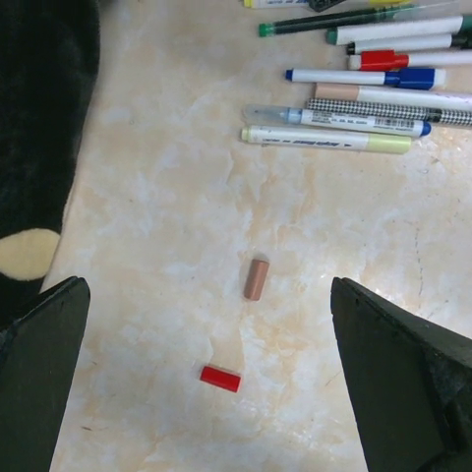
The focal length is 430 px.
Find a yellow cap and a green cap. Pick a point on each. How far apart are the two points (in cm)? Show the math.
Yellow cap: at (383, 143), depth ≈ 30.6 cm
Green cap: at (471, 20), depth ≈ 29.9 cm
Difference across the image ≈ 10.6 cm
Depth difference = 30.6 - 29.9 = 0.7 cm
Distance = sqrt(difference across the image^2 + depth difference^2) = sqrt(10.6^2 + 0.7^2) = 10.6 cm
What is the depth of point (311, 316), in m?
0.325
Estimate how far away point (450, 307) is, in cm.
31.0
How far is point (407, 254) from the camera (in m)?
0.314
